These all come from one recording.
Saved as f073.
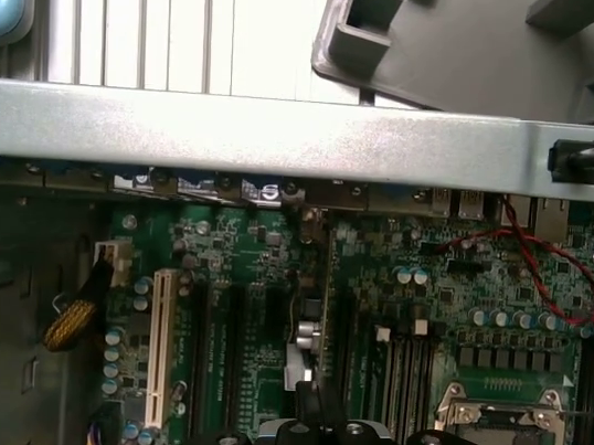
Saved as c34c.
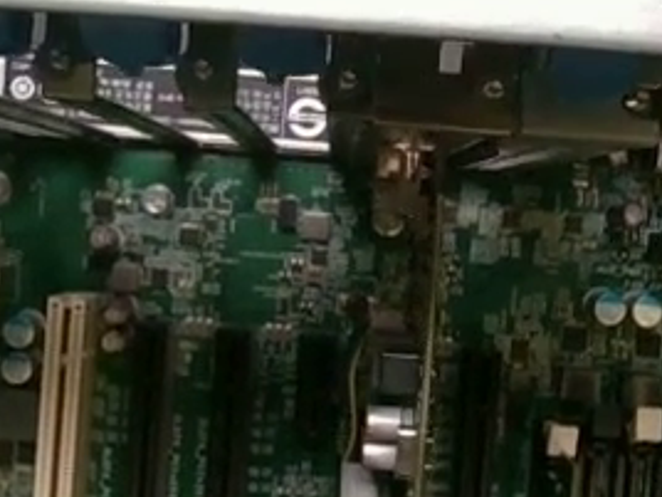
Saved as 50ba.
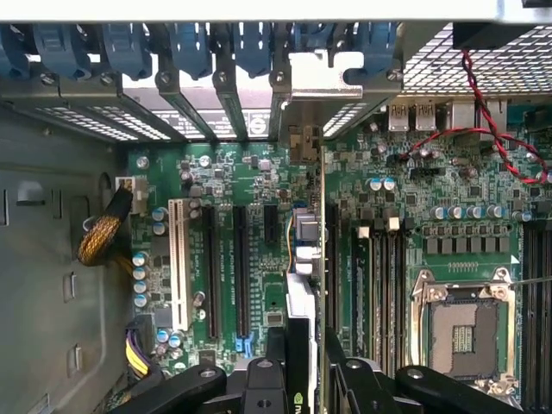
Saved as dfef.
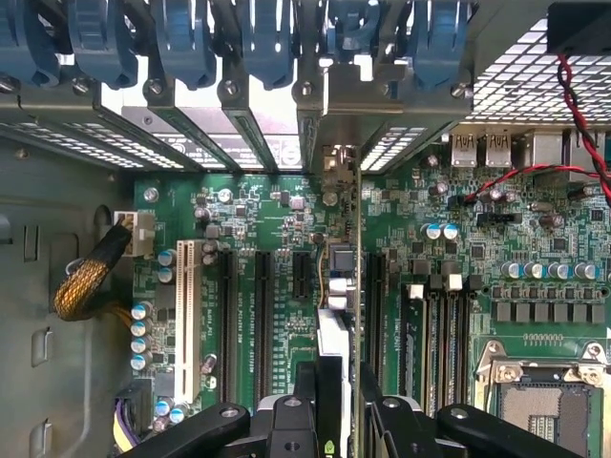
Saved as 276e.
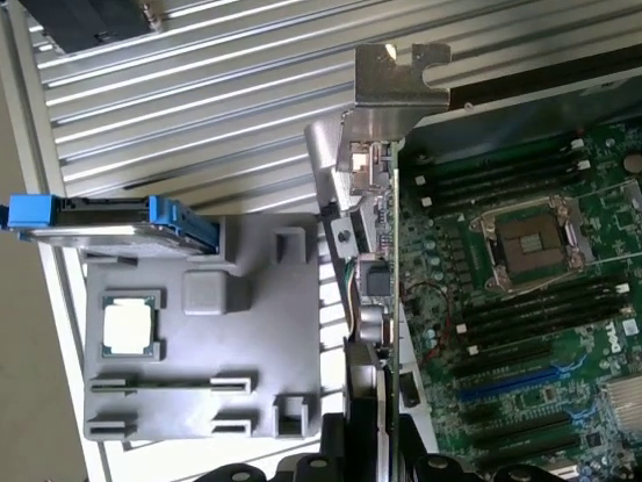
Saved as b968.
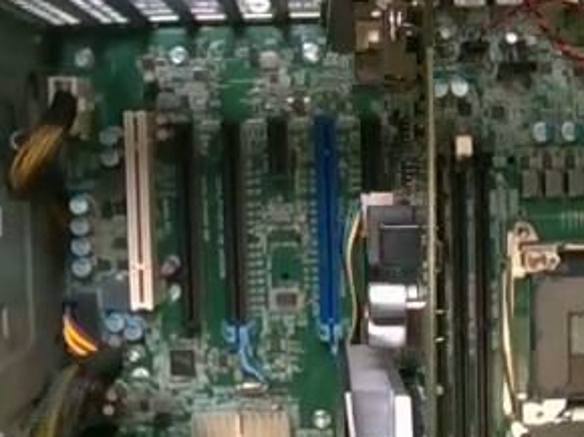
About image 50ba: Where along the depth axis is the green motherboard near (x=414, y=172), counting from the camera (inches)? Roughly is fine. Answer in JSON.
{"estimate_in": 9}
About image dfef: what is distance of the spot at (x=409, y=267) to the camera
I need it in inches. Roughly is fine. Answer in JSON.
{"estimate_in": 8}
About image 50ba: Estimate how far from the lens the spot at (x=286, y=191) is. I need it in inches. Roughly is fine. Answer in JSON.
{"estimate_in": 9}
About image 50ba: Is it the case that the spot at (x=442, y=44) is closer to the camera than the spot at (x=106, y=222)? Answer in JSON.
{"estimate": true}
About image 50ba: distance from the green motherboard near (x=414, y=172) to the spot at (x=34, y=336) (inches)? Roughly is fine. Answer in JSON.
{"estimate_in": 9}
